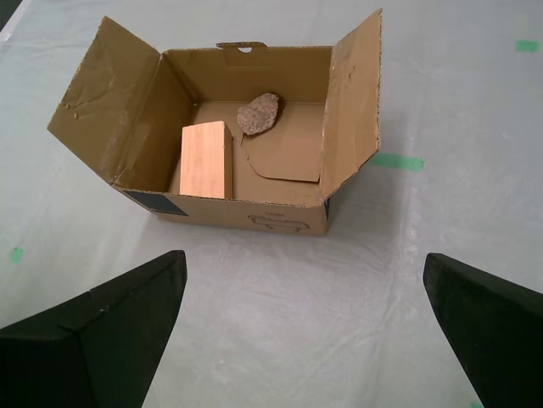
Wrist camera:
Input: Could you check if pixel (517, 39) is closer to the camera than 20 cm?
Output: No.
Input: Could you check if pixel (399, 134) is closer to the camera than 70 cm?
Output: Yes.
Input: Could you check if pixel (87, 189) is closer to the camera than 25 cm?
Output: No.
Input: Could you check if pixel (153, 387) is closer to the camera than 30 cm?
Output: No.
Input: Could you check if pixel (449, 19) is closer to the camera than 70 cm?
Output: Yes.
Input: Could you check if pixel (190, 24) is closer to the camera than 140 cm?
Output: Yes.
